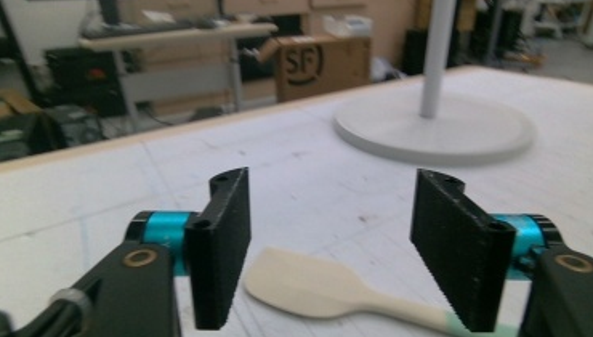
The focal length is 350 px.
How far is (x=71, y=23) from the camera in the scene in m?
2.554

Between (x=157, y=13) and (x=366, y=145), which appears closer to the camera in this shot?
(x=366, y=145)

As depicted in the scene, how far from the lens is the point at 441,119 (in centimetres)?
37.2

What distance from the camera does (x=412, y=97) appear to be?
0.447 meters

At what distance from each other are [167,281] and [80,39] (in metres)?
1.607

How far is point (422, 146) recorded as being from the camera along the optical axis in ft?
1.024

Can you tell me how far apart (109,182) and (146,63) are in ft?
7.594

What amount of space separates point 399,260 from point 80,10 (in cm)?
312.0

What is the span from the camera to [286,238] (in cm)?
22.5

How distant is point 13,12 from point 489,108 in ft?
10.170

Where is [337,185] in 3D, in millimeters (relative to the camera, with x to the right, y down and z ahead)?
(33, 14, 282)

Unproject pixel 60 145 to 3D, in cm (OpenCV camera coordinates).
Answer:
(-98.9, -9.7, 144.6)

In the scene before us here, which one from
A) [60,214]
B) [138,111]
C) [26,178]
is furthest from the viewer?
[138,111]

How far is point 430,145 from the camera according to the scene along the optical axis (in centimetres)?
31.4

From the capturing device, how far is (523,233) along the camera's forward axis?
7.6cm

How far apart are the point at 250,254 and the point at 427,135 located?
8.42 inches

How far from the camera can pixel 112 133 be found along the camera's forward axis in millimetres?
2098

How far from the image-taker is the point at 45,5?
2.455 m

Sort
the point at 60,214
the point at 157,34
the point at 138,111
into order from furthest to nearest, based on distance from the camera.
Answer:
the point at 138,111
the point at 157,34
the point at 60,214

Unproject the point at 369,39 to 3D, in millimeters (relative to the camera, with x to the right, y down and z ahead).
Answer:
(394, -696, 1886)

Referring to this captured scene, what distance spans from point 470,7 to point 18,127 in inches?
130.45

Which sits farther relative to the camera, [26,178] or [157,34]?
[157,34]

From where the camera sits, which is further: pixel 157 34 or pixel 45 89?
pixel 45 89
